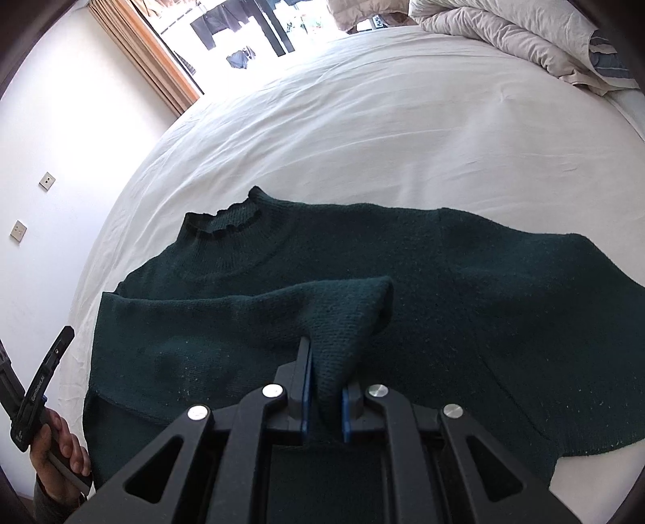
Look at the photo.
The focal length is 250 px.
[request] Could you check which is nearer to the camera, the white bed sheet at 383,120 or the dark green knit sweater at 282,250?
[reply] the dark green knit sweater
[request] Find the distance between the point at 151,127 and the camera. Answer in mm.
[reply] around 1400 millimetres
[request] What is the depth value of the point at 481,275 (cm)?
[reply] around 11.7 centimetres
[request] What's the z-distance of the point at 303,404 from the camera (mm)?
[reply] around 72 millimetres
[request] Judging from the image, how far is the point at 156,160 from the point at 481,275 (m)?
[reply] around 0.804 metres
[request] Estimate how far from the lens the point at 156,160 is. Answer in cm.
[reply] around 54.8 centimetres
